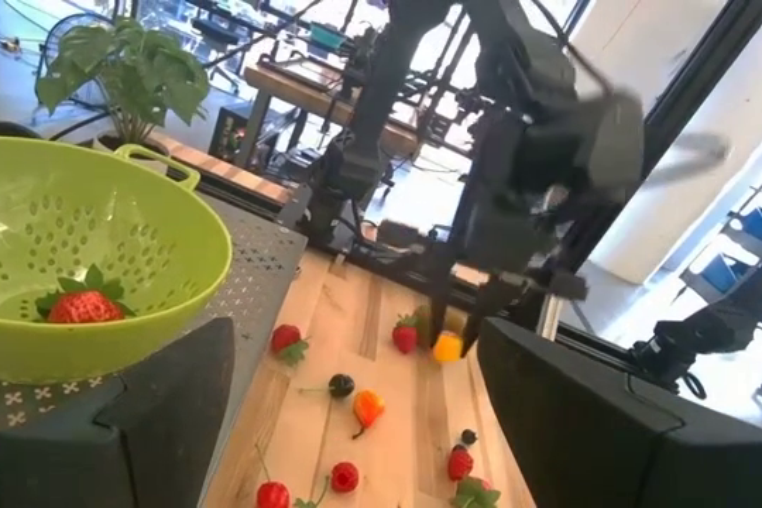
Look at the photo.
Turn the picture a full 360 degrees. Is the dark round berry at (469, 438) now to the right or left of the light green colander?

right

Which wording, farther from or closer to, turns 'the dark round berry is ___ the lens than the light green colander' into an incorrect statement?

closer to

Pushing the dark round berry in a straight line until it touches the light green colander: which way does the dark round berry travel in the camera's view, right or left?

left

